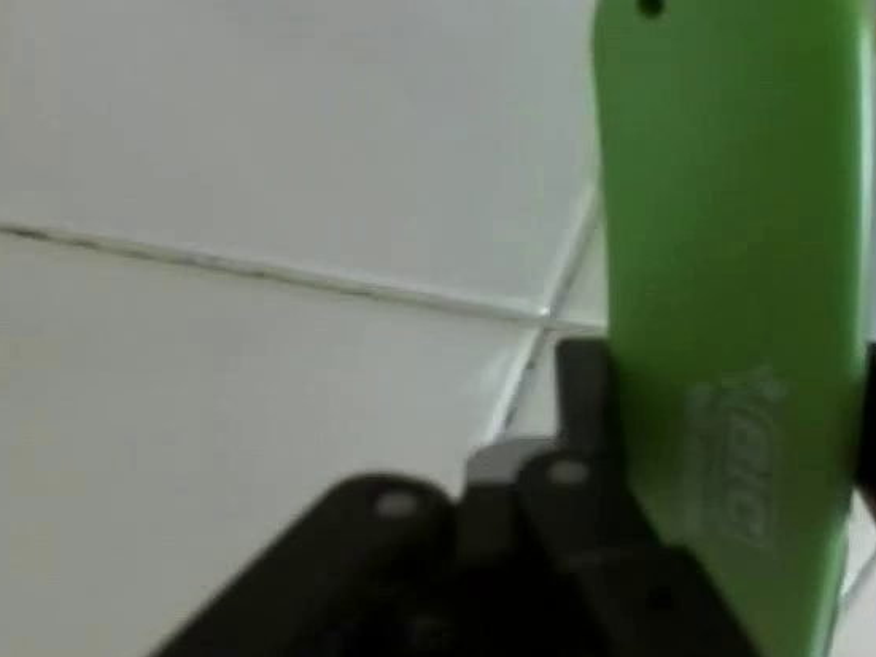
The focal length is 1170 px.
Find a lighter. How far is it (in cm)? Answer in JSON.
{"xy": [733, 169], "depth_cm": 14.0}
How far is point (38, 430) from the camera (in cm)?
22.3
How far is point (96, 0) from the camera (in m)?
0.183
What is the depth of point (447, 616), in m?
0.118
